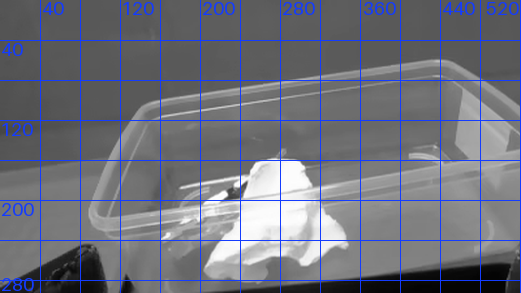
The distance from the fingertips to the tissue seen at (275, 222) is 18.9cm.
